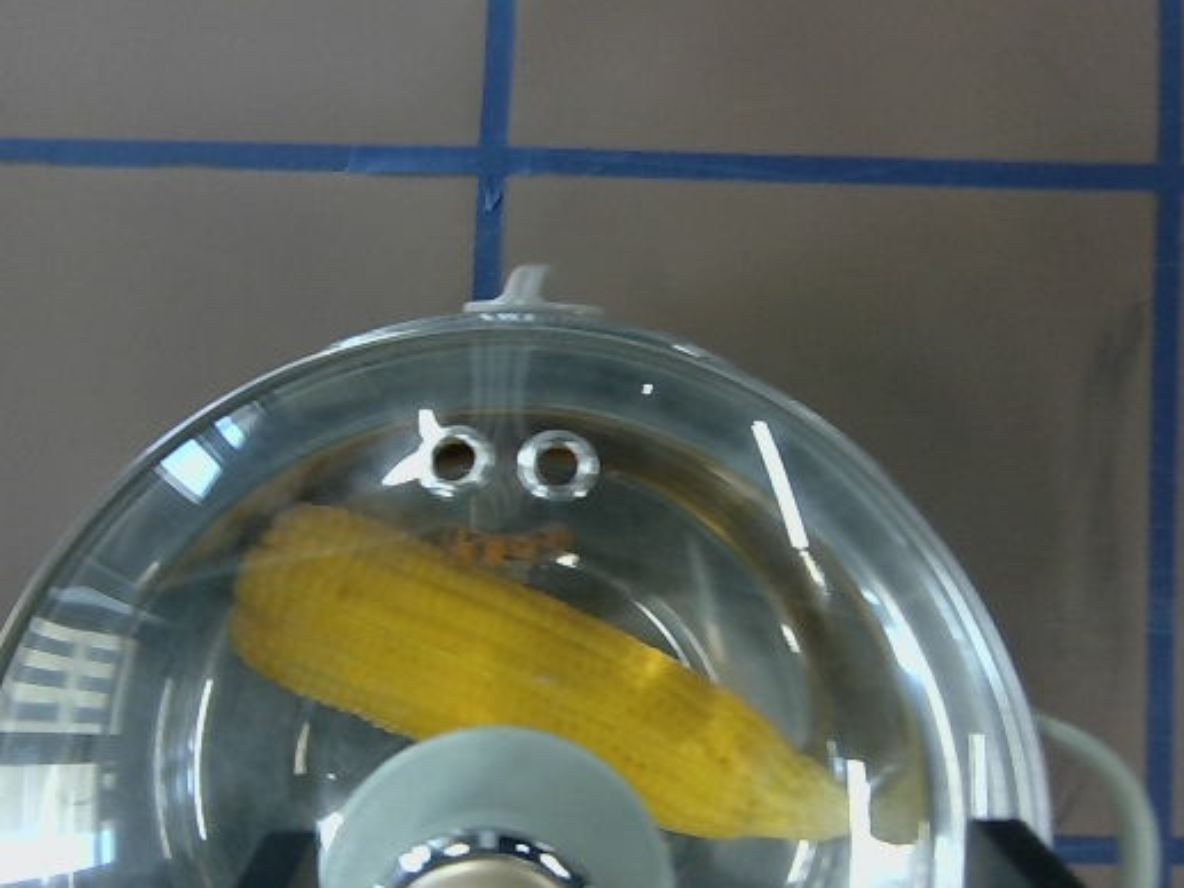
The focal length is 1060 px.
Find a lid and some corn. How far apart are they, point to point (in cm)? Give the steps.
Lid: pixel (450, 518), depth ≈ 27.5 cm
Corn: pixel (358, 616), depth ≈ 27.0 cm
Gap in the image plane ≈ 3.4 cm
Depth gap = 27.5 − 27.0 = 0.5 cm
Distance = √(gap in the image plane² + depth gap²) = √(3.4² + 0.5²) = 3.4 cm
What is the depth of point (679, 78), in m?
0.376
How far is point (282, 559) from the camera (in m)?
0.268
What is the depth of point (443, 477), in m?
0.269
